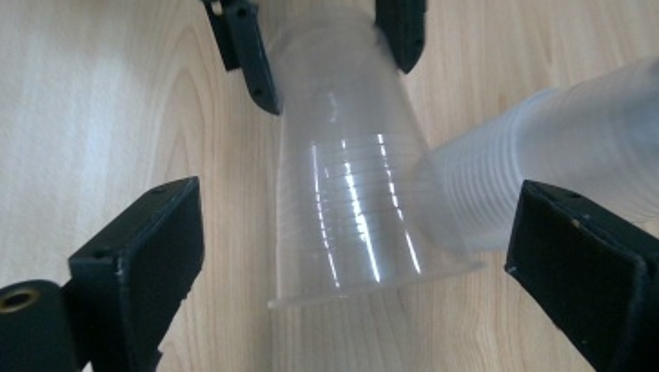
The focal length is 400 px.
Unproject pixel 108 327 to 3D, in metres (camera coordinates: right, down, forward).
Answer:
(-0.037, 0.024, 0.065)

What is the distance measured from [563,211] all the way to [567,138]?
86 mm

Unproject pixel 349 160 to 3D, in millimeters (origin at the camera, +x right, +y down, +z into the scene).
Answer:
(6, -8, 125)

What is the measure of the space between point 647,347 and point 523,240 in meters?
0.031

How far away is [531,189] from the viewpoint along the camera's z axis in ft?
0.299

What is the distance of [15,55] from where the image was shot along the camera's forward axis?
0.197 metres

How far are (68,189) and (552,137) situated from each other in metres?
0.222

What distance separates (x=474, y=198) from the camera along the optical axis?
0.194 m

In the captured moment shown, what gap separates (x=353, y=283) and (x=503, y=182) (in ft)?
0.322

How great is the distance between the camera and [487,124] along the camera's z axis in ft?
0.656

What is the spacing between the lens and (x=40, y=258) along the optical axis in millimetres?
181

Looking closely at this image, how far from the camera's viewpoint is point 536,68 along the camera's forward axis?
31.4cm

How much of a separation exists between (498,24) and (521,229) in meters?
0.273

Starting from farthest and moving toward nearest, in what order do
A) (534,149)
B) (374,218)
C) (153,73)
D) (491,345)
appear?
(491,345)
(153,73)
(534,149)
(374,218)

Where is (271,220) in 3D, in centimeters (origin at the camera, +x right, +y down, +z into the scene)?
(-3.3, 1.9, 22.1)

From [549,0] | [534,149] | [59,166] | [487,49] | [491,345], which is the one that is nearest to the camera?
[534,149]

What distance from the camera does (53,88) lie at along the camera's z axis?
0.199m

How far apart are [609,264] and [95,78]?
0.765 ft

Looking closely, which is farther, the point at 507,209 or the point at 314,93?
the point at 507,209

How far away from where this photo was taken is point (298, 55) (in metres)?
0.142

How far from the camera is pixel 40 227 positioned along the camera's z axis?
184 millimetres

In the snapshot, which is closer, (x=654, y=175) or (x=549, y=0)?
(x=654, y=175)

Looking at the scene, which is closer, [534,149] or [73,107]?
[534,149]
